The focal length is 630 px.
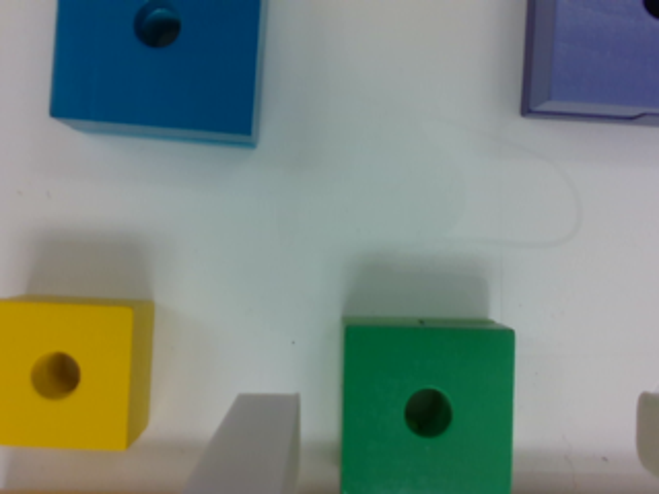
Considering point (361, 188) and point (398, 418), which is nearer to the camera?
point (398, 418)

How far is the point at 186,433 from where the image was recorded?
241 mm

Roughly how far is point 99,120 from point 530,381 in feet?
0.60

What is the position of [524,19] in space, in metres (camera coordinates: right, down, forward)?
(0.074, -0.087, 0.245)

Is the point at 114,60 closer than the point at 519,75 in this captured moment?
Yes

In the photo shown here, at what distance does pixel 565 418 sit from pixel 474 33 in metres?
0.15

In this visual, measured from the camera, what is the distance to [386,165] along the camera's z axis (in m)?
0.24

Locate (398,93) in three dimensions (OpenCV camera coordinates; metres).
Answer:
(0.026, -0.059, 0.244)

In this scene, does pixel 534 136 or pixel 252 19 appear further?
pixel 534 136

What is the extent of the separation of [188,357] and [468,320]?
0.352 ft

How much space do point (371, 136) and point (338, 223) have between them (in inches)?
1.40

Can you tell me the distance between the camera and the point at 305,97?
0.24 m

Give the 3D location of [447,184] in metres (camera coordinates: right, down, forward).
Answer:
(0.045, -0.024, 0.244)

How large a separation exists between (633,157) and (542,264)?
0.05 m

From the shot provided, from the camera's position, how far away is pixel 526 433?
0.805 ft

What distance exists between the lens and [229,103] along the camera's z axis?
214mm

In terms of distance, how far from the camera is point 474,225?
245mm

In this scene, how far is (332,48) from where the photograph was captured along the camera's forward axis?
243 mm

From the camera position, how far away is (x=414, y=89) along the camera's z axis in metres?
0.24

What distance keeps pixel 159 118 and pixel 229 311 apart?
0.250ft

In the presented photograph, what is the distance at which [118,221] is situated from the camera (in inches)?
9.45
